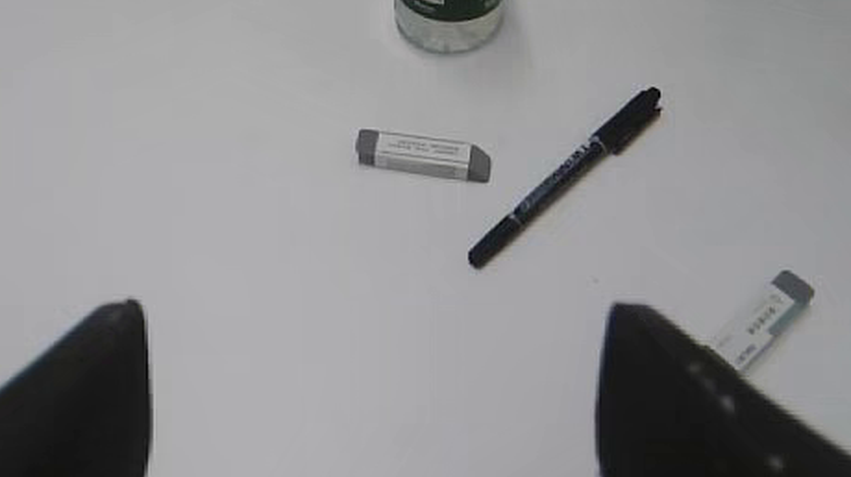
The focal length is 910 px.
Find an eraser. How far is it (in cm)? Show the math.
Pixel: (443, 158)
Edges: (355, 146), (491, 165)
Size in the image = sqrt((491 - 355)^2 + (165 - 146)^2) = 137 px
True size ≈ 6.6 cm
Depth = focal length * true size / size in the image = 910 * 6.6 / 137 = 43.8 cm
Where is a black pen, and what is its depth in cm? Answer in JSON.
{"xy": [611, 139], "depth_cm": 44.1}
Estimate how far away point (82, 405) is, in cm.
9.5
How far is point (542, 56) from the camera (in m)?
0.489
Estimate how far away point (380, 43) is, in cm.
49.7
